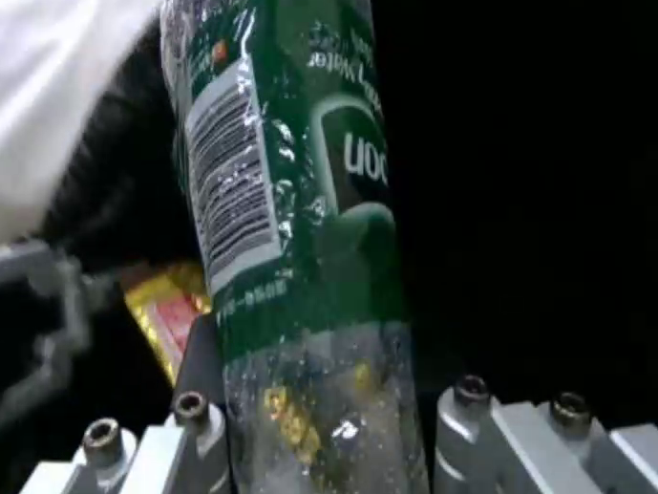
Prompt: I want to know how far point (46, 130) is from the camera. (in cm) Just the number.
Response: 40.1

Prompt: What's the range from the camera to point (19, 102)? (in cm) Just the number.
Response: 39.2

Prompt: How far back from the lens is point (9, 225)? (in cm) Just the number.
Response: 40.8

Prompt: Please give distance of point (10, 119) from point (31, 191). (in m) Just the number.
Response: 0.050

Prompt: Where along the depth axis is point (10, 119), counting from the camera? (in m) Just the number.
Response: 0.390

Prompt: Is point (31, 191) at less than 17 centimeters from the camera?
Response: No

